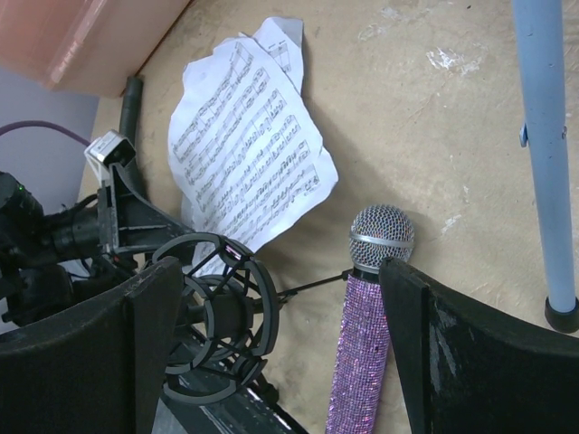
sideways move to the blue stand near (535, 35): Right: 83 mm.
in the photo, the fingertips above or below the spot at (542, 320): Above.
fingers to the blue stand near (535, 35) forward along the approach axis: 44 mm.
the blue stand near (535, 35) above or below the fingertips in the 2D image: Above.
